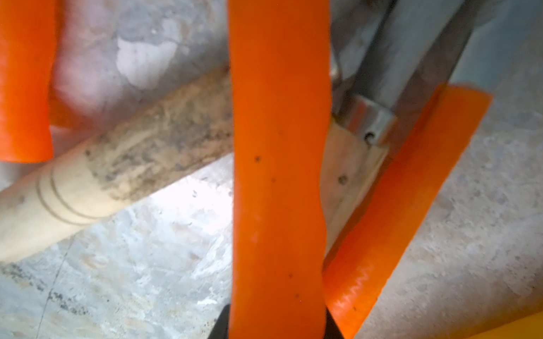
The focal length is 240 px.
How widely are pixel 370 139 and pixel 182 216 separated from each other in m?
0.079

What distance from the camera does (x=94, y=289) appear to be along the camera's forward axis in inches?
5.03

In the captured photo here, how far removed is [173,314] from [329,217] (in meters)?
0.117

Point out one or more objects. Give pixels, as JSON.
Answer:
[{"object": "orange-handled sickle", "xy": [276, 154]}]

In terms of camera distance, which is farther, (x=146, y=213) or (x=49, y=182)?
(x=146, y=213)

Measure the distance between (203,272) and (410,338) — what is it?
4.82 inches

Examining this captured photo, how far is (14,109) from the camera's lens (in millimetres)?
66

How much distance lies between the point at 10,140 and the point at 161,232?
2.24 inches

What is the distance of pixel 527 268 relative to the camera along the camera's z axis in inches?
4.10

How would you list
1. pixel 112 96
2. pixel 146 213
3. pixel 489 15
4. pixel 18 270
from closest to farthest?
1. pixel 489 15
2. pixel 112 96
3. pixel 146 213
4. pixel 18 270

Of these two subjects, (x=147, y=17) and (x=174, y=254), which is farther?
(x=174, y=254)

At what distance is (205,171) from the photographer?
9.1 cm

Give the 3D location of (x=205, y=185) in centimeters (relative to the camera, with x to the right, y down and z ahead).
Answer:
(-2.6, 0.6, 9.4)

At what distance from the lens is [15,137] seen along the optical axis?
70 millimetres

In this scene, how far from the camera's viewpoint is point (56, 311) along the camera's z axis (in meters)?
0.139

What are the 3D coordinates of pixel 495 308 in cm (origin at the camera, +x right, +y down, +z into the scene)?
(11.4, 6.6, 11.7)

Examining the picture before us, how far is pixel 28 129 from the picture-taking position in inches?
2.76

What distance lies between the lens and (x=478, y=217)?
0.307 ft
